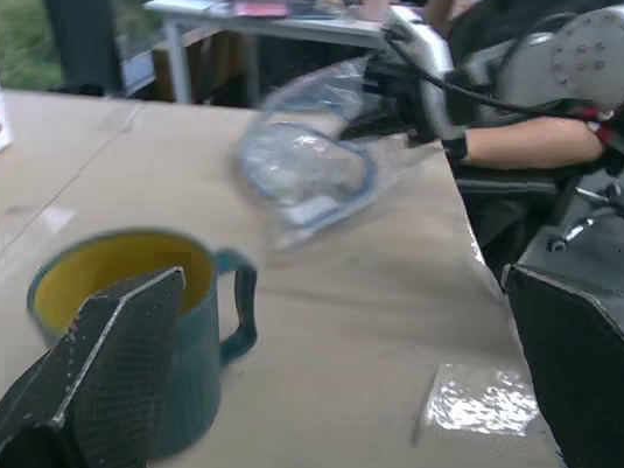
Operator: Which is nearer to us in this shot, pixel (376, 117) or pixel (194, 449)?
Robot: Pixel (194, 449).
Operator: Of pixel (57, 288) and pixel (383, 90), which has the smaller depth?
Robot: Pixel (57, 288).
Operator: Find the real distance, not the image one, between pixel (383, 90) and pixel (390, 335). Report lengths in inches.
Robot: 9.0 inches.
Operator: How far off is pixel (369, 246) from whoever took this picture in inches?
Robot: 15.3 inches.
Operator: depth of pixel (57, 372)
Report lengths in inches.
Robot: 2.3 inches.
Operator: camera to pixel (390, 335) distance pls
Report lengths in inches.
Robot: 12.0 inches.
